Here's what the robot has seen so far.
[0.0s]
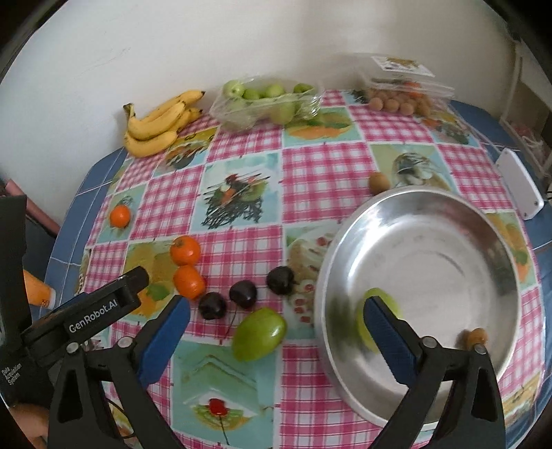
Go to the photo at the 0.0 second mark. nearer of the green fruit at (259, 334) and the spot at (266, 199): green fruit at (259, 334)
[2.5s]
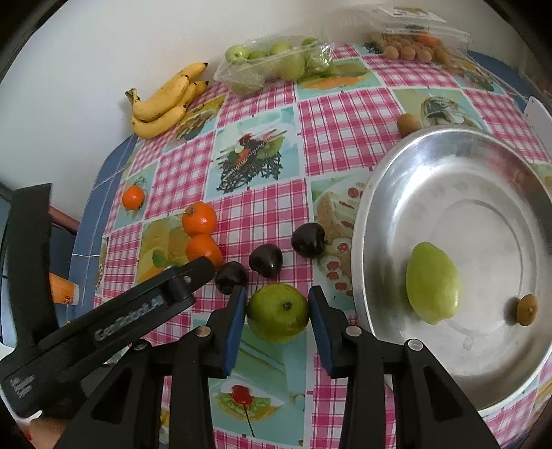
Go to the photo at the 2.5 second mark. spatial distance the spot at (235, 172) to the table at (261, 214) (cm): 7.2
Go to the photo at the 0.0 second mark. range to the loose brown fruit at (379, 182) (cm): 21.2
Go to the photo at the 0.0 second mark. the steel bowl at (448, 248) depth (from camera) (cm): 17.5
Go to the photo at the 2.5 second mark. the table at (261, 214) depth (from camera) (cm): 20.1
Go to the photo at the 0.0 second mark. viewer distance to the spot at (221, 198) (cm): 27.5
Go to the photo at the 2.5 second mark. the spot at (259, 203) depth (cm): 20.6
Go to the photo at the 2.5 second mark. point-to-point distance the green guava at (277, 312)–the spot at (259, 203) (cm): 12.9
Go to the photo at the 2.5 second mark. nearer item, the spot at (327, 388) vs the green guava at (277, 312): green guava at (277, 312)
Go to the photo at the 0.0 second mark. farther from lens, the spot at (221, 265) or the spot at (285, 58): spot at (285, 58)
